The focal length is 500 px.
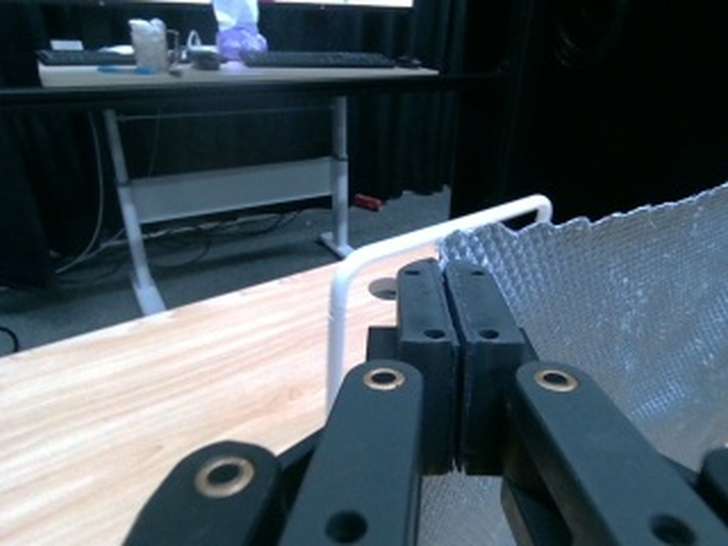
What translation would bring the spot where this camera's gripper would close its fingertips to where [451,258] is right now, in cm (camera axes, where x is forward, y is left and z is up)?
(1.0, -0.6, 1.1)

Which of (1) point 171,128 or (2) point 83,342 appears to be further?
(1) point 171,128

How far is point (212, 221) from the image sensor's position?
6.928 ft

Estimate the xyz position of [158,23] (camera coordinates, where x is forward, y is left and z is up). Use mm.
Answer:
(1123, 458, 556)

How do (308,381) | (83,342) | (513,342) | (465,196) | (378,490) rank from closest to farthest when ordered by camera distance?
(378,490), (513,342), (308,381), (83,342), (465,196)

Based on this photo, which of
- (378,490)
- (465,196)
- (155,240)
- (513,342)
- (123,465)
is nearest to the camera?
(378,490)

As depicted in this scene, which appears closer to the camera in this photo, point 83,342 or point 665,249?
point 665,249

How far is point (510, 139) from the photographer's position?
140.4cm

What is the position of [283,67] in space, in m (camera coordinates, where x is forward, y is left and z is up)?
(1.337, 0.215, 0.553)

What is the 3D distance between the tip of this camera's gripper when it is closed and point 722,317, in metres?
0.156

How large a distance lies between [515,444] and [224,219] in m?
2.161

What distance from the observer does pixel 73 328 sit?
1514 millimetres

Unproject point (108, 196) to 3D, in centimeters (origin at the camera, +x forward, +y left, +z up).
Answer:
(179.3, 90.2, 27.0)

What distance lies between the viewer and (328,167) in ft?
6.157

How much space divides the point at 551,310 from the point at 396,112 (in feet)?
7.548

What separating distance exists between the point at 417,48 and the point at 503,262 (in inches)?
88.96

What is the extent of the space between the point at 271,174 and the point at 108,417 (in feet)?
4.803

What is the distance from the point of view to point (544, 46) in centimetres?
130.9

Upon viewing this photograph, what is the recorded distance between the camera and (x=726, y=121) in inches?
39.92

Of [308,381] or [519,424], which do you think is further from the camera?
[308,381]

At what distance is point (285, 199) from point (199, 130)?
1.348ft

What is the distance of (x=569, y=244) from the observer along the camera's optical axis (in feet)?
0.475

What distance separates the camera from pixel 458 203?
1.622 m

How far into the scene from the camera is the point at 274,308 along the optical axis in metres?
0.521

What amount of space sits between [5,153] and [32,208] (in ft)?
0.474

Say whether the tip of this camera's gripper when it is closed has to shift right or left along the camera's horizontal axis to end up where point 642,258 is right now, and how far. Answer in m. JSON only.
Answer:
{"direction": "right", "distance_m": 0.080}

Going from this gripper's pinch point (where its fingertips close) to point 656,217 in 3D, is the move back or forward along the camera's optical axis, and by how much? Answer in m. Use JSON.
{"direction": "forward", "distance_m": 0.047}
